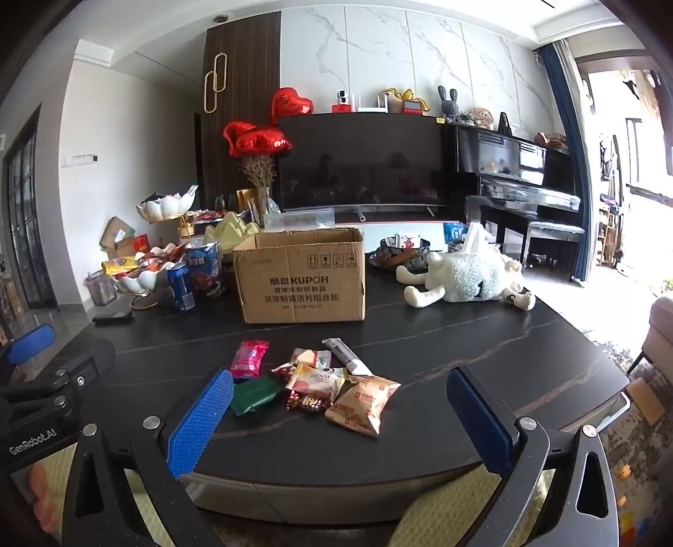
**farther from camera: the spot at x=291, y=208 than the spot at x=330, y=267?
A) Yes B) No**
A)

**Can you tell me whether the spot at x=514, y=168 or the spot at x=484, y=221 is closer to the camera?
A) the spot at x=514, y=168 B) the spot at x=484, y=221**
A)

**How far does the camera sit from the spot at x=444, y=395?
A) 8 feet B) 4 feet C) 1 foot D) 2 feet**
C)

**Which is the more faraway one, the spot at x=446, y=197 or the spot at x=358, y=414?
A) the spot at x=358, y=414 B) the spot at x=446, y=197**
B)

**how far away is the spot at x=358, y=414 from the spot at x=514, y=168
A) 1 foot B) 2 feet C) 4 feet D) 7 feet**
D)

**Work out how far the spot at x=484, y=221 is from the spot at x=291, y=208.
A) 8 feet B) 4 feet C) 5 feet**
C)

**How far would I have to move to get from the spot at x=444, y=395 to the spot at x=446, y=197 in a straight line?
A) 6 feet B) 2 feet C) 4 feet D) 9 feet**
A)

